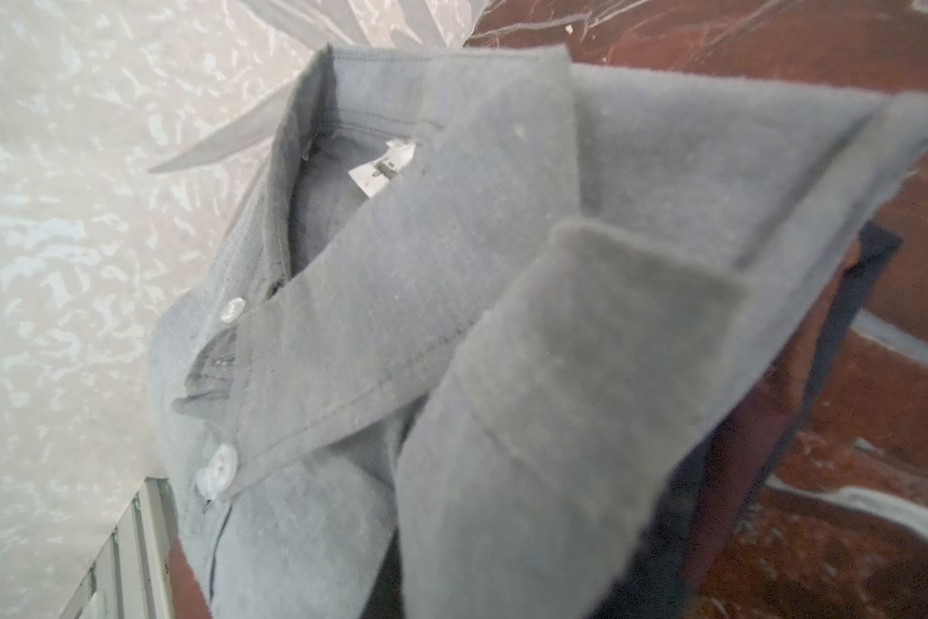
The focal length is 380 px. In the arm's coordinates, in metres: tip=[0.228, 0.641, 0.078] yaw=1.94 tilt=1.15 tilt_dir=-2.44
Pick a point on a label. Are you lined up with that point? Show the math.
Label: pixel (373, 175)
Where the gripper would land if it went straight down: (536, 529)
Error right in the image ≈ -0.020 m
Error up in the image ≈ 0.116 m
Image right, in the arm's axes = (cos(yaw), sin(yaw)) = (cos(1.94), sin(1.94)) = (-0.361, 0.933)
Image up, in the arm's axes = (-sin(yaw), cos(yaw)) = (-0.933, -0.361)
Move = error right × image right + error up × image up = -0.020 × (-0.361, 0.933) + 0.116 × (-0.933, -0.361) = (-0.101, -0.061) m
Target = tip + move = (0.228, 0.641) + (-0.101, -0.061) = (0.127, 0.580) m
Distance to move = √((-0.101)² + (-0.061)²) = 0.118 m
Lined up (within 0.02 m)? 0.118 ≥ 0.02, so no
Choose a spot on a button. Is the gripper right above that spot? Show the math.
Button: pixel (216, 474)
Where the gripper would land if it went straight down: (536, 529)
Error right in the image ≈ -0.082 m
Error up in the image ≈ 0.015 m
Image right, in the arm's axes = (cos(yaw), sin(yaw)) = (cos(1.94), sin(1.94)) = (-0.361, 0.933)
Image up, in the arm's axes = (-sin(yaw), cos(yaw)) = (-0.933, -0.361)
Move = error right × image right + error up × image up = -0.082 × (-0.361, 0.933) + 0.015 × (-0.933, -0.361) = (0.016, -0.082) m
Target = tip + move = (0.228, 0.641) + (0.016, -0.082) = (0.244, 0.559) m
Distance to move = √(0.016² + (-0.082)²) = 0.084 m
Lined up (within 0.02 m)? 0.084 ≥ 0.02, so no
